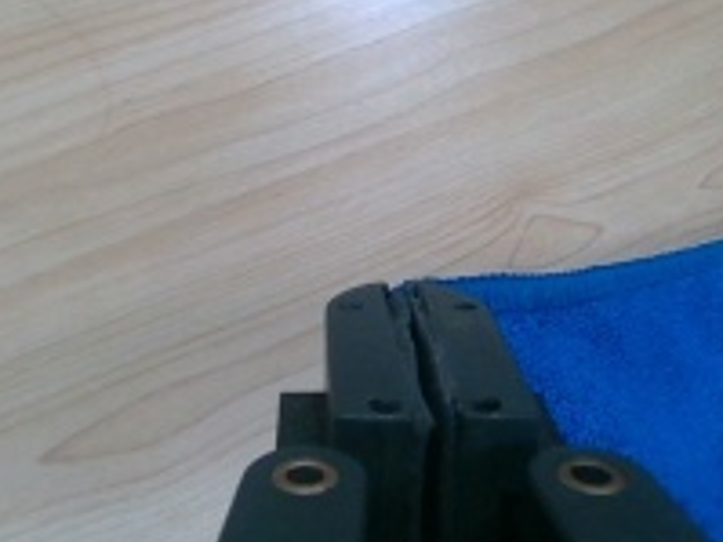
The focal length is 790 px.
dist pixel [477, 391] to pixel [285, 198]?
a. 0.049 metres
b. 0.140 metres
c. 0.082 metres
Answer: b
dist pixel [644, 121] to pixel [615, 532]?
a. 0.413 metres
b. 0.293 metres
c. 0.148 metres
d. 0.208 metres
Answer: d
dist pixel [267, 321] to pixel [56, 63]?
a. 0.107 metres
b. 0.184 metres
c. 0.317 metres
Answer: a
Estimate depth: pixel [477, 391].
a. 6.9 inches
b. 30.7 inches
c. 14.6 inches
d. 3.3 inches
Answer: d
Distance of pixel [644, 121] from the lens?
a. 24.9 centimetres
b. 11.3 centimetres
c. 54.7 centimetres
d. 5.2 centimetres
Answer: a
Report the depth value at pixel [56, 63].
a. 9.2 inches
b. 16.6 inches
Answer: a
